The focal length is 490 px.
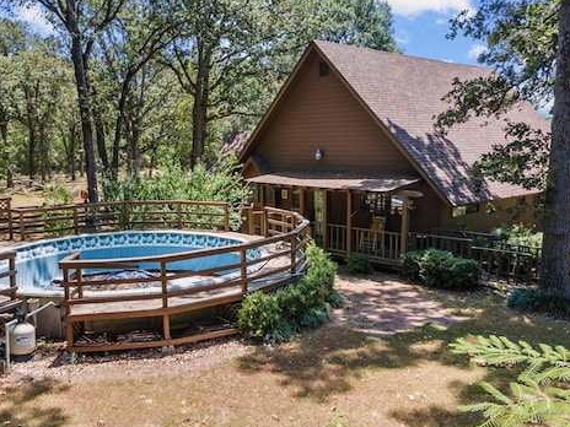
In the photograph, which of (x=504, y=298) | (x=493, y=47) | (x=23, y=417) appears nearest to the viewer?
(x=23, y=417)

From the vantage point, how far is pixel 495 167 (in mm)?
11636

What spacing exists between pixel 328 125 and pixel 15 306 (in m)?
12.2

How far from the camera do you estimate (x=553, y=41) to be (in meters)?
12.7

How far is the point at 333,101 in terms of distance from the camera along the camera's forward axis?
55.9 ft

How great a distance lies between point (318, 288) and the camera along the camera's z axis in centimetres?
978

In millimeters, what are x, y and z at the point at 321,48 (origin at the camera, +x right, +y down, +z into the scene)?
(1201, -5555, 16688)

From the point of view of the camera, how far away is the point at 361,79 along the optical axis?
16749 mm

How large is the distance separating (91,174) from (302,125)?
844 cm

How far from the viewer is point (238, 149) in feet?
78.9

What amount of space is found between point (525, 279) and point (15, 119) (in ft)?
119

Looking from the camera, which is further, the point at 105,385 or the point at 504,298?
the point at 504,298

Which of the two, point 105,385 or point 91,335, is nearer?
point 105,385

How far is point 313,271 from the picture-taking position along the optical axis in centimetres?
1020

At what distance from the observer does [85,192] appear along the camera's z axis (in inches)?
915

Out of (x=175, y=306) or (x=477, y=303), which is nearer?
(x=175, y=306)

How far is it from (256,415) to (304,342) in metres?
2.46

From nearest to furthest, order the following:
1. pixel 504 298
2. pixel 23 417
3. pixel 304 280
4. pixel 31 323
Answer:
pixel 23 417
pixel 31 323
pixel 304 280
pixel 504 298

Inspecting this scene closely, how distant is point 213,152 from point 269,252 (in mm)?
18661

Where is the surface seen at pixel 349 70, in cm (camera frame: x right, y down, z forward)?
(215, -480, 1672)

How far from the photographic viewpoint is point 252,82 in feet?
89.3

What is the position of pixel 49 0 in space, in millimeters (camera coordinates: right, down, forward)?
(-10526, -9542, 21366)

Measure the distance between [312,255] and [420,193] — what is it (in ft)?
15.1
